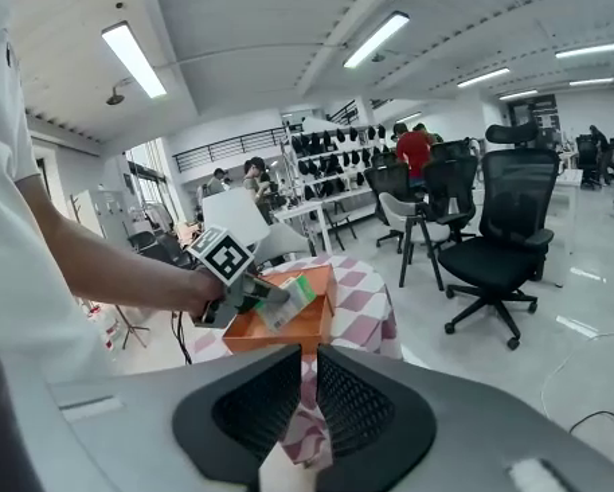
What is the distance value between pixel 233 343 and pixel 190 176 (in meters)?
5.372

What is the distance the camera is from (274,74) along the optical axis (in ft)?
8.869

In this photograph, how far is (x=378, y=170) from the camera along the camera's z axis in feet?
6.592

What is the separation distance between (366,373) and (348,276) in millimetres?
580

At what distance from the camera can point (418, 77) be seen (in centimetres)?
335.7

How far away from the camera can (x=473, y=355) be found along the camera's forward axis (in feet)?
2.772

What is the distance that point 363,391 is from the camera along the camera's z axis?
7.0 centimetres

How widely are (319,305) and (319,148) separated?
338.2cm

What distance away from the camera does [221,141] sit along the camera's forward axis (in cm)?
445.9

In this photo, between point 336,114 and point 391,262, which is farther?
point 336,114

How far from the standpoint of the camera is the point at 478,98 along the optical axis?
3.688 meters

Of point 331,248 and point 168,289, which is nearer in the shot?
point 168,289

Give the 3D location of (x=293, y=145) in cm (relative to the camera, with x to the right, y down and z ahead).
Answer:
(-22.7, -165.2, 315.3)

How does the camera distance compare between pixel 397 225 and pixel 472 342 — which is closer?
pixel 472 342

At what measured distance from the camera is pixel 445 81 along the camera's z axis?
142.43 inches

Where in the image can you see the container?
(286,321)

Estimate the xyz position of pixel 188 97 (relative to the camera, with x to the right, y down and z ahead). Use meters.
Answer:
(-1.647, -2.057, 2.227)

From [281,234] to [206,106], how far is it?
3.084 meters
